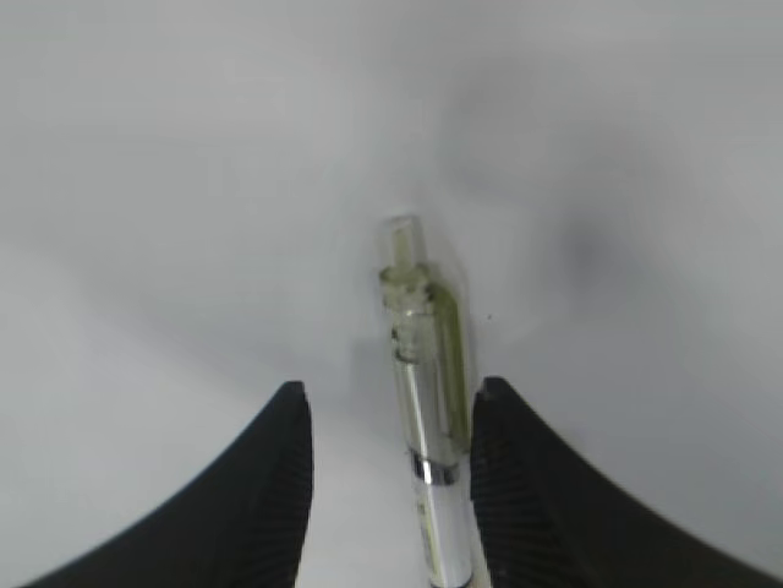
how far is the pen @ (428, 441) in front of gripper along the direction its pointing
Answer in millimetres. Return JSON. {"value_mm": 10}
